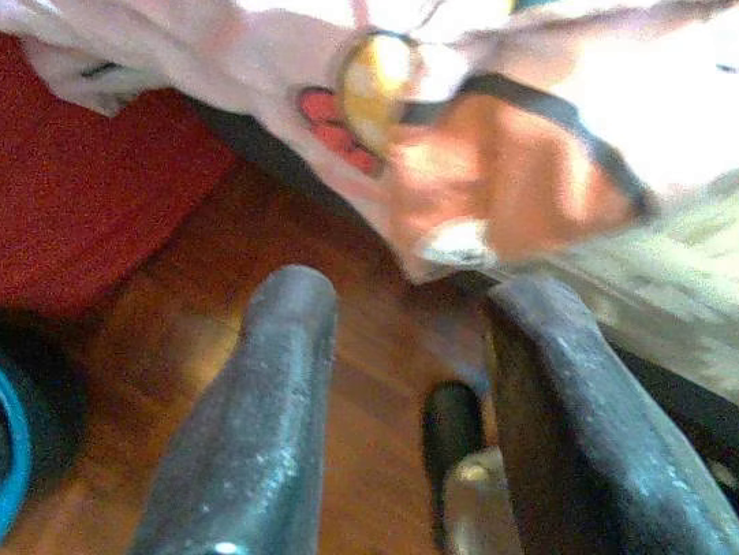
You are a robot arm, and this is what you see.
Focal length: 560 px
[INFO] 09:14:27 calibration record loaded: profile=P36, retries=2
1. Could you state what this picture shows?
The picture shows a gripper with two dark fingers above a wooden floor, facing a pale fabric with a colourful printed design.
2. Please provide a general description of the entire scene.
Two dark gripper fingers extend over a reddish-brown wooden floor. Above them hangs a pale pink and white fabric with a colourful printed design, and a red surface is visible at the left. A dark round object with a bright blue rim appears at the lower left, and the image is somewhat blurred.
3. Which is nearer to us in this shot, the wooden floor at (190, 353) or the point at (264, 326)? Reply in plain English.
The closer one is the point at (264, 326).
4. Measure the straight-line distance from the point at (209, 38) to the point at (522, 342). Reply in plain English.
Close to 23.2 cm.
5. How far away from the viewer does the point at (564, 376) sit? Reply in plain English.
The point at (564, 376) sits about 6.7 cm away.
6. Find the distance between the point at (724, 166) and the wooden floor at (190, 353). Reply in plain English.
61.6 cm or so.
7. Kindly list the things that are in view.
Gripper fingers, wooden floor, printed pale fabric, red surface, blue-rimmed dark object
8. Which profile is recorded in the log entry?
The recorded profile is P36.
